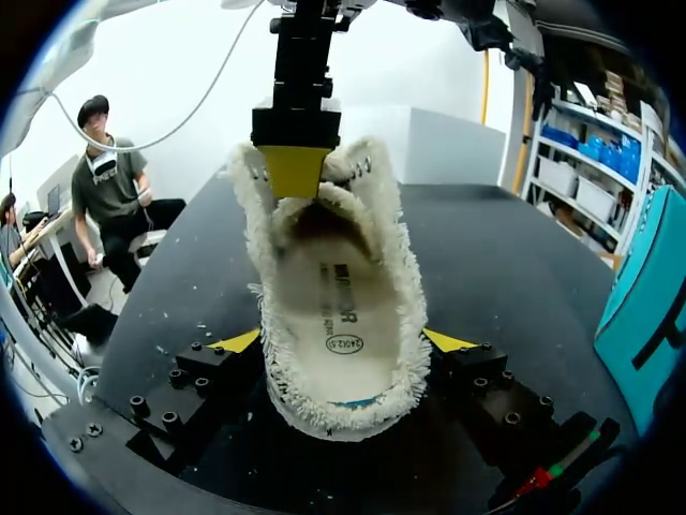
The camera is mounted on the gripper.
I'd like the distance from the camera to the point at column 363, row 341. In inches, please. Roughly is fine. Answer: 4in.
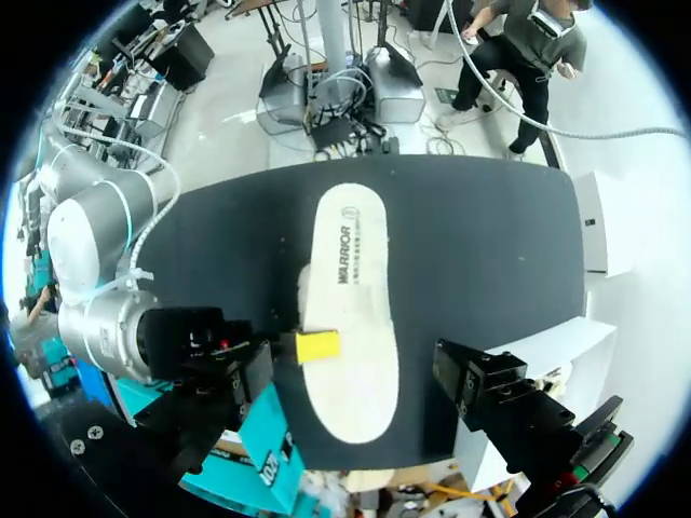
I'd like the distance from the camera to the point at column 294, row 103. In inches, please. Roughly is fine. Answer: 32in.
